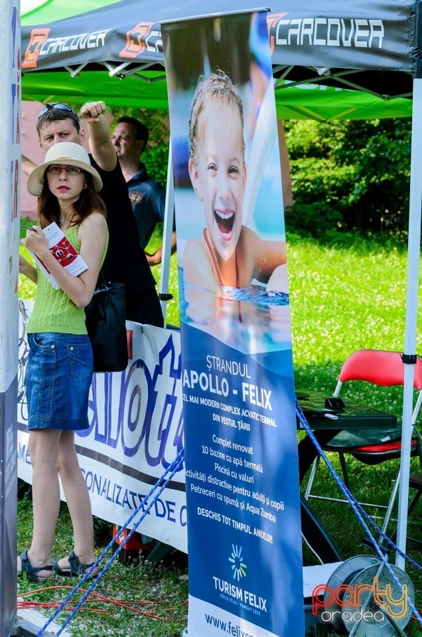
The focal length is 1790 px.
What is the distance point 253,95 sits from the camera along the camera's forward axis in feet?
19.3

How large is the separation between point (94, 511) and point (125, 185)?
5.86 feet

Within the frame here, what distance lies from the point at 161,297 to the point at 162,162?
2578cm

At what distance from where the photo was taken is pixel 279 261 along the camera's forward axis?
5.89 meters

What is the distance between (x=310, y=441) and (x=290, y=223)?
32.4 meters

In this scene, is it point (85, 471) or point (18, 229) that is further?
point (85, 471)

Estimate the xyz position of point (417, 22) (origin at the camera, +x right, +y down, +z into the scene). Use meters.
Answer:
(0.78, -1.12, 6.77)

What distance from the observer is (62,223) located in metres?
8.61

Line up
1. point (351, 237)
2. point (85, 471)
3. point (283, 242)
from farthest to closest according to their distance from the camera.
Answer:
point (351, 237)
point (85, 471)
point (283, 242)

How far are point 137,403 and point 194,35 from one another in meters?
3.29

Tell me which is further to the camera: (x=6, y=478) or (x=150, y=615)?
(x=150, y=615)

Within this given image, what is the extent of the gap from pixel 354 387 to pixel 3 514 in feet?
34.9

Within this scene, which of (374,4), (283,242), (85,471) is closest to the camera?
(283,242)

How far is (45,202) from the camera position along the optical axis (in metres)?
8.69

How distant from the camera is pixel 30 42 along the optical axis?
418 inches

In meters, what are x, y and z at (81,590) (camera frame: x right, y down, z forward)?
(-0.61, 1.29, 8.52)

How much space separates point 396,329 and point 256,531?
1641cm

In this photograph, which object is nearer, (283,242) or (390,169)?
(283,242)

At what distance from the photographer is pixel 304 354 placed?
19.3 meters

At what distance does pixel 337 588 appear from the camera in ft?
24.2

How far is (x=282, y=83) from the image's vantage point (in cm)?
1313

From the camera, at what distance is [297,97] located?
15.7 meters

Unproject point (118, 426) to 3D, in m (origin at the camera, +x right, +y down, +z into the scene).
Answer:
(-0.50, 0.58, 9.62)
